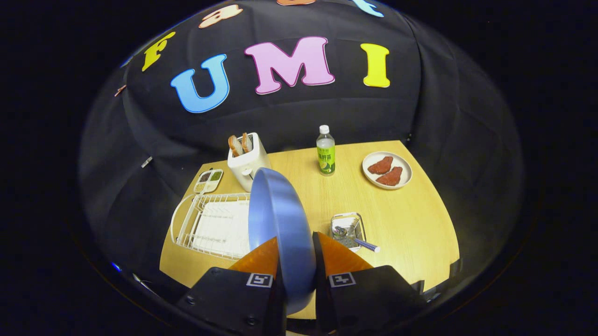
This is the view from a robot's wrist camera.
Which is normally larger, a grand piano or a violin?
A grand piano is normally larger than a violin.
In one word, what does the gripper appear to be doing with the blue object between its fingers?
Holding
Of the blue plate located at <277, 220> and the green-labelled bottle located at <326, 151>, which lies nearer to the camera?
The blue plate sits closer.
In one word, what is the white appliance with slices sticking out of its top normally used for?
Toasting
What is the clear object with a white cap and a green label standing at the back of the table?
It is a bottle.
